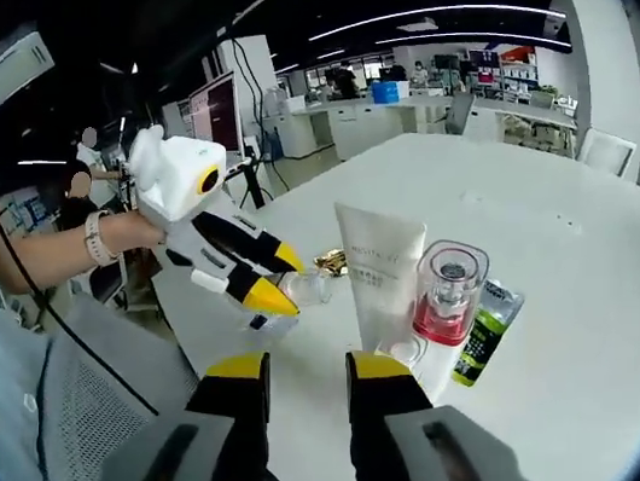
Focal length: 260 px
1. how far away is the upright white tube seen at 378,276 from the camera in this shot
6.1 inches.
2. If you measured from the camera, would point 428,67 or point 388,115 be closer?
Point 388,115.
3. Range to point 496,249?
13.4 inches.
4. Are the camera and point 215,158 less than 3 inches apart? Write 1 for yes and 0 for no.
0
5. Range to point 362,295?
6.8 inches.
